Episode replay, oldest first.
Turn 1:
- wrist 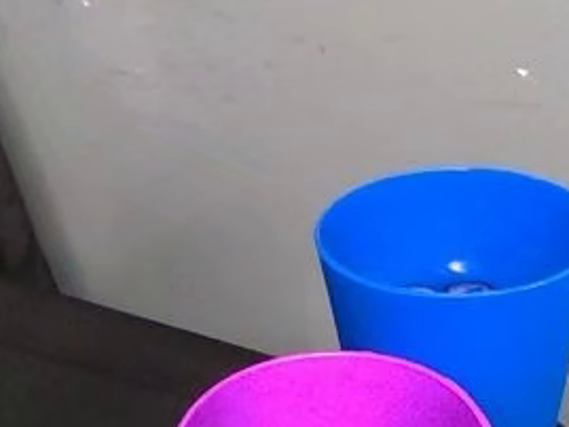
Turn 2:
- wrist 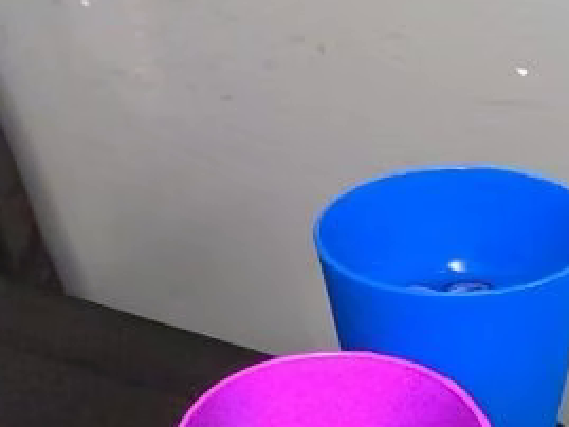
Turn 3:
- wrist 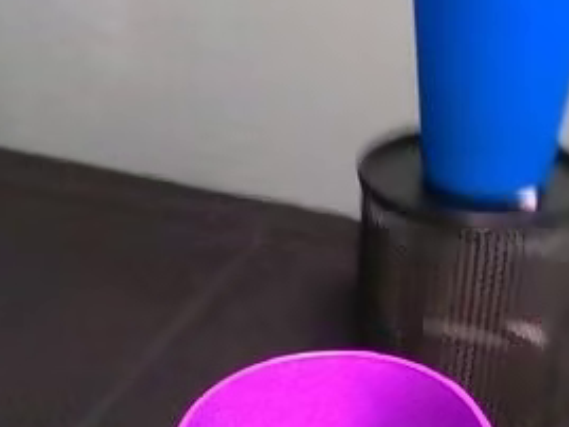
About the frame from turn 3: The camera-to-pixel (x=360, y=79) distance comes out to 731 millimeters.
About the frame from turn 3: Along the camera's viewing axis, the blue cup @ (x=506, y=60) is 256 millimeters out.
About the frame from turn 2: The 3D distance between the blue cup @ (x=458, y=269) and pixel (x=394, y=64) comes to 360 millimeters.
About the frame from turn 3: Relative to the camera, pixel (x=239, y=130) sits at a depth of 813 millimeters.
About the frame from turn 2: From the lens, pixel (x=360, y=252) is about 262 millimeters away.
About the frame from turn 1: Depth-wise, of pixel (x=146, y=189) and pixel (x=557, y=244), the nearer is pixel (x=557, y=244).
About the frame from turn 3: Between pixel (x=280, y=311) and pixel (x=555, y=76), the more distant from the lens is pixel (x=280, y=311).
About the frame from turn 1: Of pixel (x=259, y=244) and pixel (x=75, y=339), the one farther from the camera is pixel (x=259, y=244).
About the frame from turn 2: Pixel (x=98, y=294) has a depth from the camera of 1013 millimeters.
